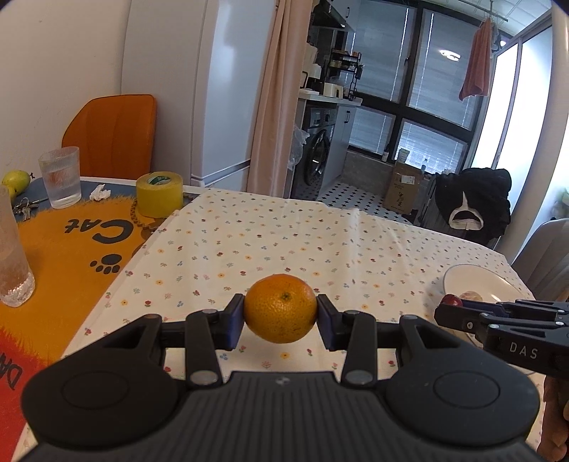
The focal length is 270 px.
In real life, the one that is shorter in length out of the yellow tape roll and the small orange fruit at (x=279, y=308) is the small orange fruit.
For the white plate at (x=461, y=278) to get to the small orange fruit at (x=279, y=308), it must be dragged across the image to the left.
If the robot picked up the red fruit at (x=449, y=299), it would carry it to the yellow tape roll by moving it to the left in the frame.
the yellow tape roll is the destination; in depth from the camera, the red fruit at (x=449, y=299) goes farther
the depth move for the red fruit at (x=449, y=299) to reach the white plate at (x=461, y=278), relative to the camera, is farther
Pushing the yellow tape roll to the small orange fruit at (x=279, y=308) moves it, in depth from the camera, closer
